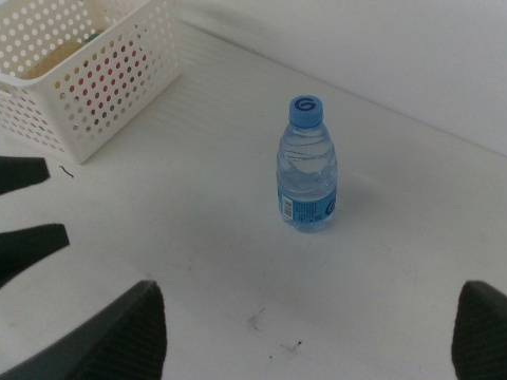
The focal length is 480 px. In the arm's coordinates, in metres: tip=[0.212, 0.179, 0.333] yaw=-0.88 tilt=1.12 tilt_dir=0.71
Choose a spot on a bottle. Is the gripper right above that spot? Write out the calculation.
Bottle: at (308, 168)
Spot straight below the gripper: below the picture
Gap right in the picture ≈ 0.011 m
Gap up in the picture ≈ 0.277 m
Picture right, in the arm's axes = (cos(yaw), sin(yaw)) = (cos(-0.88), sin(-0.88)) = (0.637, -0.771)
Picture up, in the arm's axes = (-sin(yaw), cos(yaw)) = (0.771, 0.637)
Move = gap right × picture right + gap up × picture up = 0.011 × (0.637, -0.771) + 0.277 × (0.771, 0.637) = (0.221, 0.168) m
Goal = tip + move = (0.212, 0.179) + (0.221, 0.168) = (0.433, 0.347) m
Distance to move = √(0.221² + 0.168²) = 0.278 m
Lined up (within 0.02 m)? 0.278 ≥ 0.02, so no
